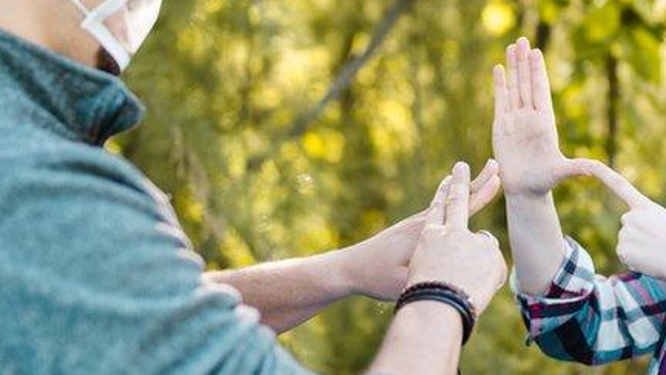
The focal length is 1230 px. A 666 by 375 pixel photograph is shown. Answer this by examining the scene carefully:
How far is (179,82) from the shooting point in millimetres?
3168

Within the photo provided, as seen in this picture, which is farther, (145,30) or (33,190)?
(145,30)

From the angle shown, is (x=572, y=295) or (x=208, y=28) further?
(x=208, y=28)

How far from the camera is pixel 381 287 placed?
1834 millimetres

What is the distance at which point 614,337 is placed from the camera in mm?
2023

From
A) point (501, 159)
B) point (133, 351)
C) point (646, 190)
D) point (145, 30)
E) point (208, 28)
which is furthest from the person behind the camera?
point (646, 190)

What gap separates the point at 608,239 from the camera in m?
3.44

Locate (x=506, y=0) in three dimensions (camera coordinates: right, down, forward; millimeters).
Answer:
(537, -577, 3785)

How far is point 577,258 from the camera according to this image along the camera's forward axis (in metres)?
2.03

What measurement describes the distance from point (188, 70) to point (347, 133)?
81 cm

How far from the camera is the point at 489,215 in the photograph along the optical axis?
12.2 feet

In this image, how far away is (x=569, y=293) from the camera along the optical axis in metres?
2.00

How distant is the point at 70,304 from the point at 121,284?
0.16 feet

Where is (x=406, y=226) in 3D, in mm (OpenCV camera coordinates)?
(111, 58, 1859)

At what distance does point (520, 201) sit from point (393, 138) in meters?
1.97

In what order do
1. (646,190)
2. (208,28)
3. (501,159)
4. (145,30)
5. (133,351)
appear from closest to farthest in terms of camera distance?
(133,351) → (145,30) → (501,159) → (208,28) → (646,190)

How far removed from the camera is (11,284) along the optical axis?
1.10m

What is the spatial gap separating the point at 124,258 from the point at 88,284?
40 mm

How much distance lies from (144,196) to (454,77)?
2743 millimetres

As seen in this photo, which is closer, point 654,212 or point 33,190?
point 33,190

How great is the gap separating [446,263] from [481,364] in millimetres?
1974

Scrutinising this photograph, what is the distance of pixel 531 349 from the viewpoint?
3.64m

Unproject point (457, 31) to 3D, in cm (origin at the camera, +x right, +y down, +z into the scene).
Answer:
(39, -49, 386)
